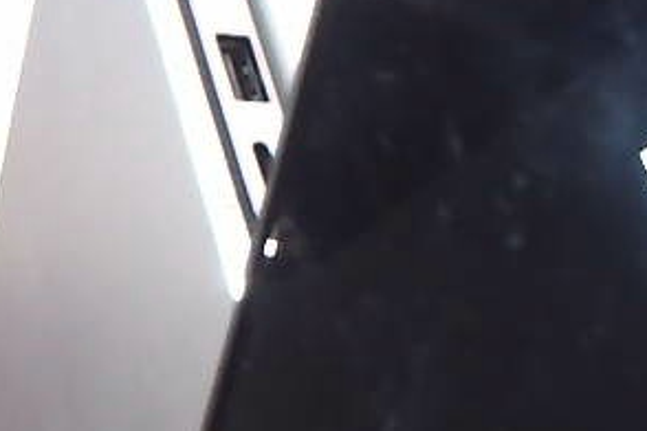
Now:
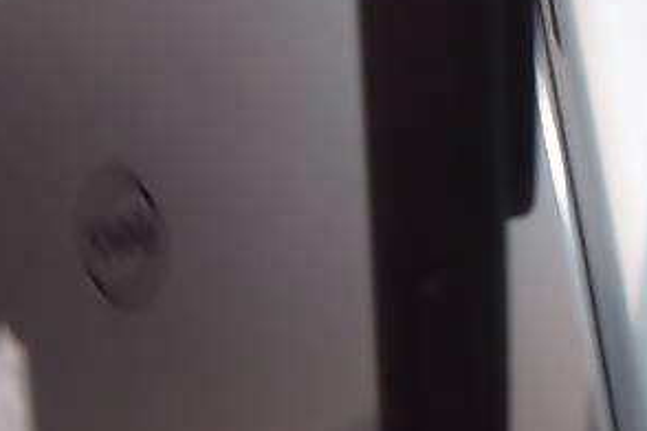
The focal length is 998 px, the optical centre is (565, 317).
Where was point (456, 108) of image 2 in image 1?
moved
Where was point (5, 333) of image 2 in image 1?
out of view
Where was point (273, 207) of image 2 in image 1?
out of view
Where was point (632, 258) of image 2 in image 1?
out of view
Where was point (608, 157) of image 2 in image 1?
out of view
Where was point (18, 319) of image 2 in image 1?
out of view
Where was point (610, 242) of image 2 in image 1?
out of view
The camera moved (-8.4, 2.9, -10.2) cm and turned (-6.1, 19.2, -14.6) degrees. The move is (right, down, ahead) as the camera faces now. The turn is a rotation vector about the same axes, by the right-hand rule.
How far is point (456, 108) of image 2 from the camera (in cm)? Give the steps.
Match in image 1: it moved, so can't triangulate
Estimated depth ≈ 6.9 cm
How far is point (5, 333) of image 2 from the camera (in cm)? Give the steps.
Match in image 1: out of view, so can't triangulate
Estimated depth ≈ 35.2 cm
